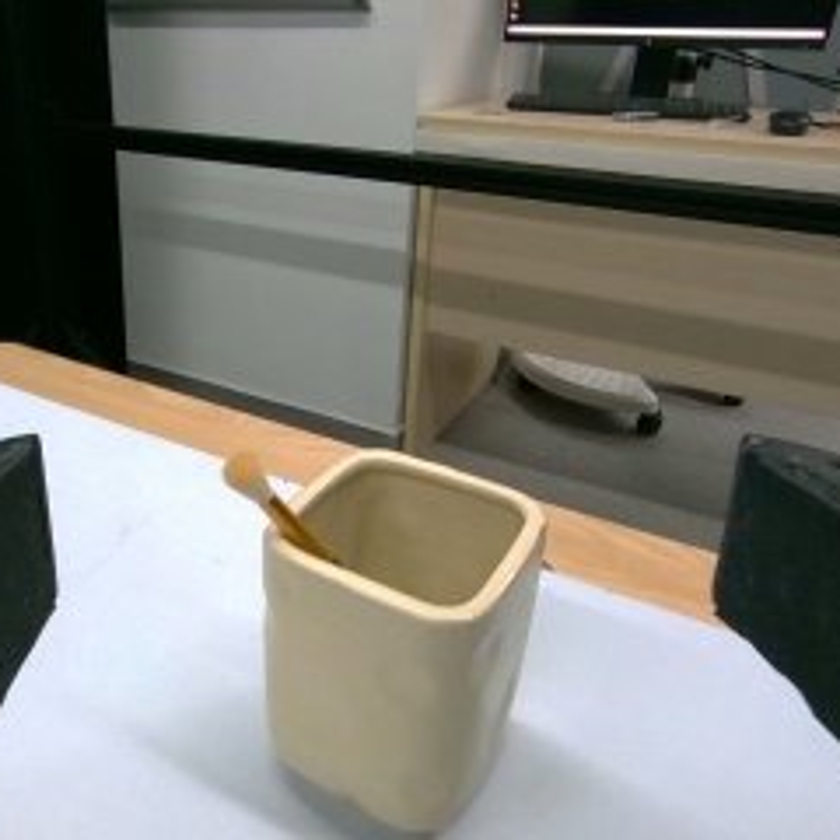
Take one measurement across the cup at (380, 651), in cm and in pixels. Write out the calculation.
Physical size ~ 12.3 cm
Edges: (347, 795), (424, 464)
Apparent size = sqrt((424 - 347)**2 + (795 - 464)**2) = 340 px
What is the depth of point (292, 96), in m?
1.48
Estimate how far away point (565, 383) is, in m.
1.86
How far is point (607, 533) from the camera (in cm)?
47.1
